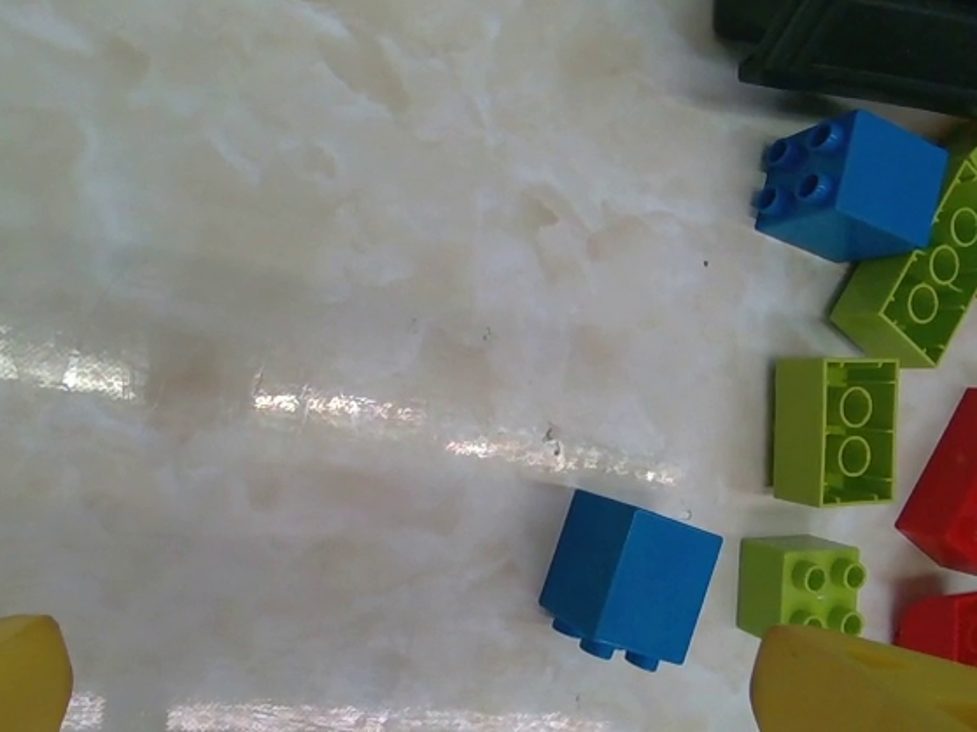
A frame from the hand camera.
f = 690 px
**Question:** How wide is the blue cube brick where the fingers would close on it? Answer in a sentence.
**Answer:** My estimate is 4.4 cm.

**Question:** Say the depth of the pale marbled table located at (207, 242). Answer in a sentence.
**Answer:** I'd estimate 18.3 cm.

